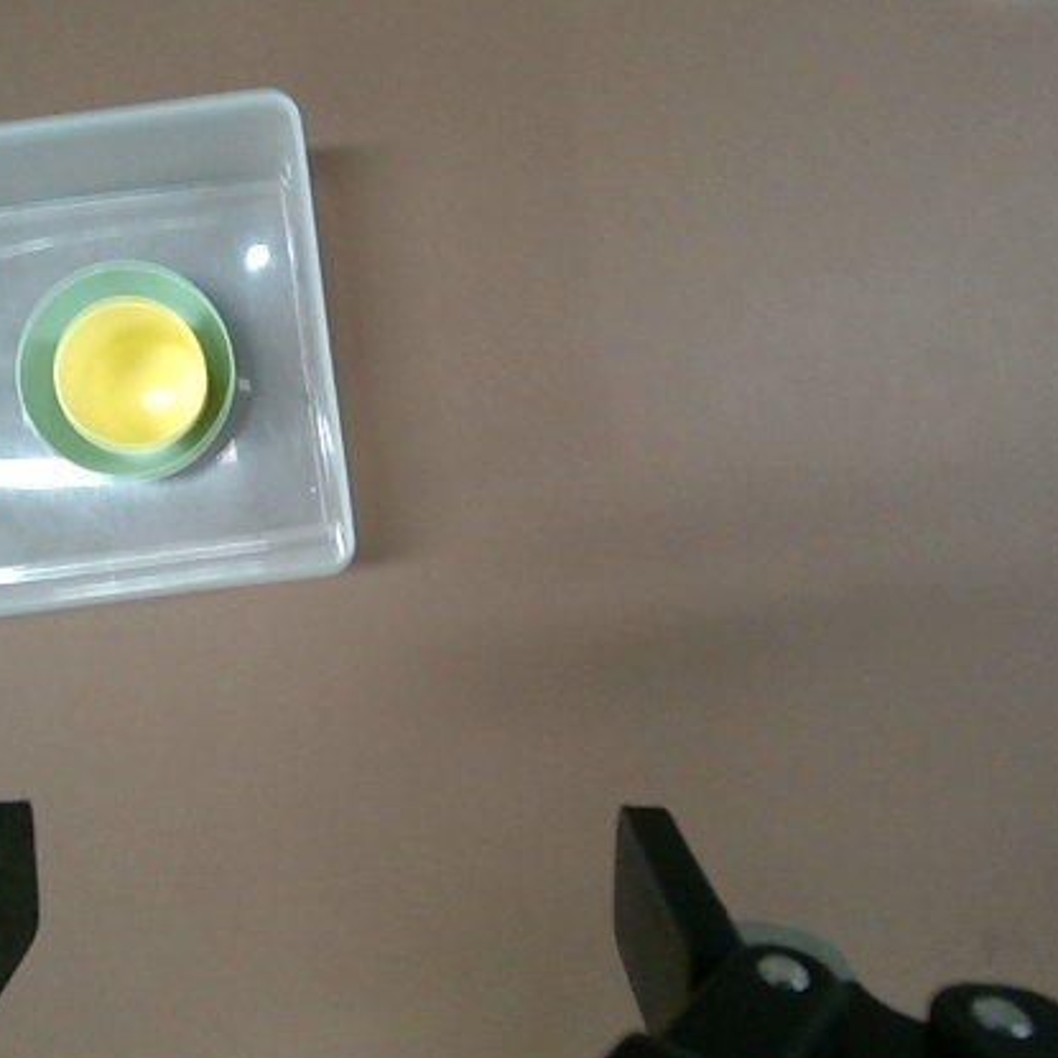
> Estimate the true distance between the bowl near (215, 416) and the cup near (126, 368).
56 mm
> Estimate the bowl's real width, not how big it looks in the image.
122 mm
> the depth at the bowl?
562 mm
